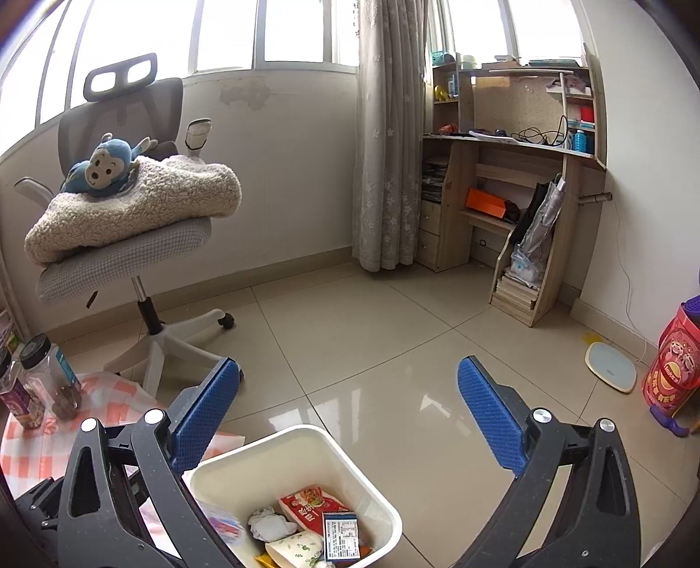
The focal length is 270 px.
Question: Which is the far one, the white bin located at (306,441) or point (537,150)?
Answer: Looks like point (537,150).

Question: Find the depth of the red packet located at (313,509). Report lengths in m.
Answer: Approximately 0.371 m.

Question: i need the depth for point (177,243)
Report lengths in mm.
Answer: It's about 451 mm away.

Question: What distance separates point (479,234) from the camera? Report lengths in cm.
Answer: It's 149.5 cm away.

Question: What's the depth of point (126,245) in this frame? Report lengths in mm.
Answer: It's 383 mm away.

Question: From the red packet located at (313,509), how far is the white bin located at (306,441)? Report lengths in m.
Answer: ~0.191 m

